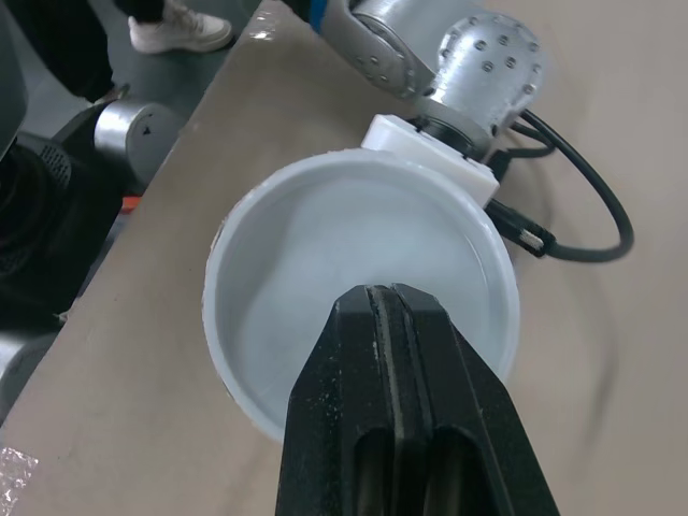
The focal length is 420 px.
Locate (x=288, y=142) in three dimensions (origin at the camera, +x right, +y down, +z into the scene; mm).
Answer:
(-35, -71, 256)

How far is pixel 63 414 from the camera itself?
20.1 centimetres

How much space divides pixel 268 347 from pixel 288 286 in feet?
0.05

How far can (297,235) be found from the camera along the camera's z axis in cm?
10.0

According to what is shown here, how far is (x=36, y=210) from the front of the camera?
1.039 ft

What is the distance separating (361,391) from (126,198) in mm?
426

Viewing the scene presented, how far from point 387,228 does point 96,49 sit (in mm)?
1070

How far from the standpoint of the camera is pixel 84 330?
21.4 cm

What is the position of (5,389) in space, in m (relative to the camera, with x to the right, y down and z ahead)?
(-0.203, 0.078, 0.247)

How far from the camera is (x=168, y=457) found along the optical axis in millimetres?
199

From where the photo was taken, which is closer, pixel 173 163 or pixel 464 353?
pixel 464 353

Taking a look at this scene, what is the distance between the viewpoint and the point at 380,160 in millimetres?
91

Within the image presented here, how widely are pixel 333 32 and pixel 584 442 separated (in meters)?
0.25

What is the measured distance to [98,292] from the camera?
0.722ft

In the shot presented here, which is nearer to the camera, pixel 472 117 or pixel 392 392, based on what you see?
pixel 392 392

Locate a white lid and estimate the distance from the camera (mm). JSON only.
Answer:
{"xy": [324, 259], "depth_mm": 104}

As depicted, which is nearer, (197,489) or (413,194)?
(413,194)

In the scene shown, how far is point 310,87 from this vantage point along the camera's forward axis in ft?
0.88
